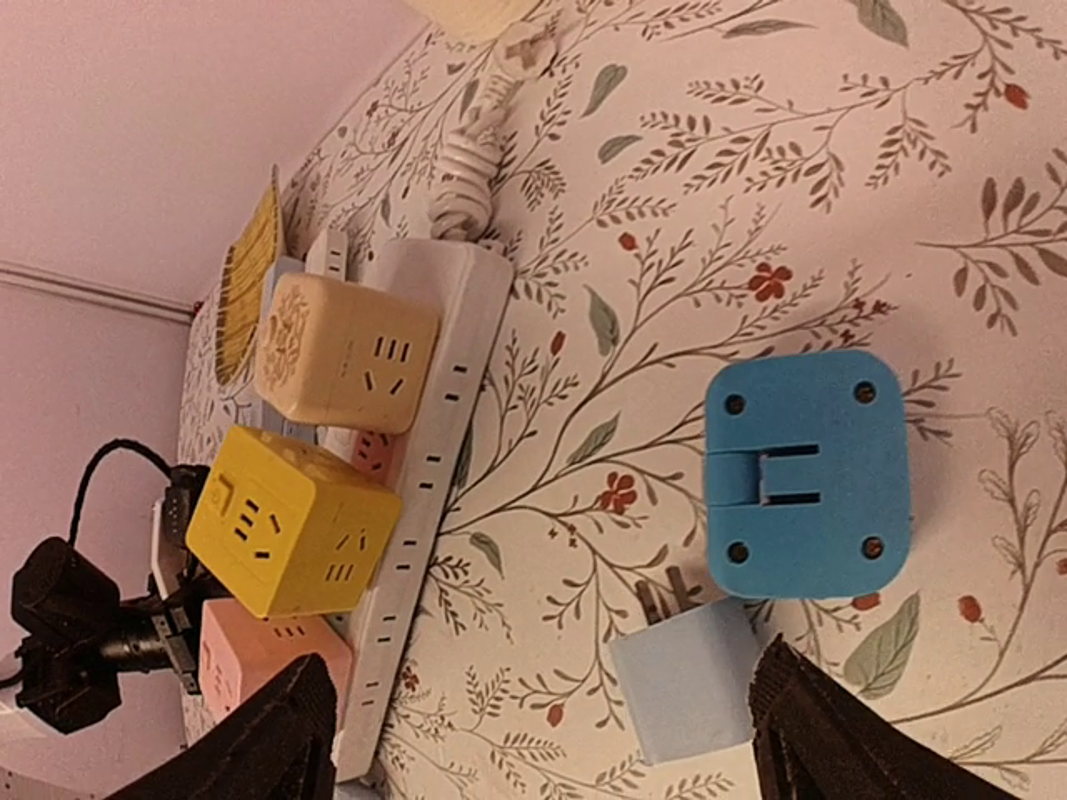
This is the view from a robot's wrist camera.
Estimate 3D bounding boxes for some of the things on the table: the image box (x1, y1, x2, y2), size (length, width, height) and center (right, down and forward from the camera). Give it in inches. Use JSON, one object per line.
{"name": "blue block", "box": [705, 350, 910, 598], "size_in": [2.5, 2.1, 1.0], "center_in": [3.0, 0.8, 5.5]}

